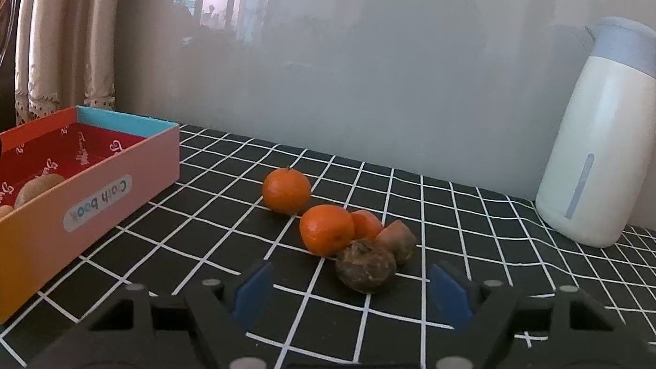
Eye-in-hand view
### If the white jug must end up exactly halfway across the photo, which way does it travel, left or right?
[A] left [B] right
A

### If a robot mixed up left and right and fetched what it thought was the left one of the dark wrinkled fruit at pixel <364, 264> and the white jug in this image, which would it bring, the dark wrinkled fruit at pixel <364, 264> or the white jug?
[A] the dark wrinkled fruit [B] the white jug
B

